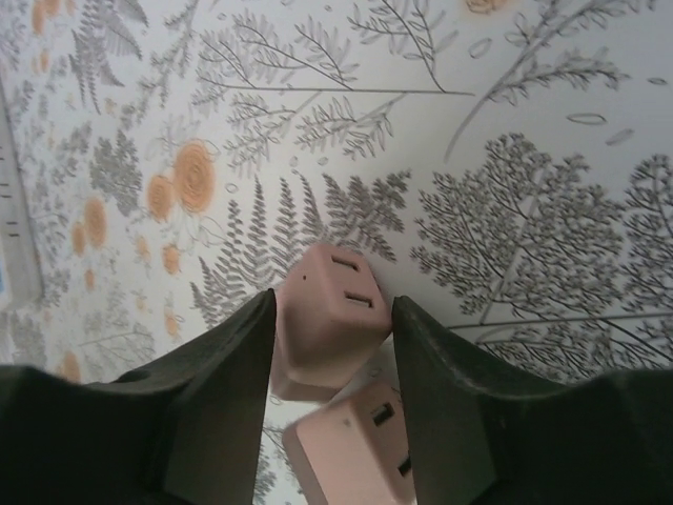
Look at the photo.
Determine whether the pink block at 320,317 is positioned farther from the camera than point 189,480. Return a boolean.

True

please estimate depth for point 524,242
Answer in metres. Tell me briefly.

Along the camera's viewing axis, point 524,242 is 0.125 metres out.

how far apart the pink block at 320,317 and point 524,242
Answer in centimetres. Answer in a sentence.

The direct distance between the pink block at 320,317 and point 524,242 works out to 6.7 centimetres.

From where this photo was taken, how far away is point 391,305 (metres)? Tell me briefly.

Point 391,305 is at a depth of 0.157 metres.

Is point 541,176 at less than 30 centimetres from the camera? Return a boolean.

True

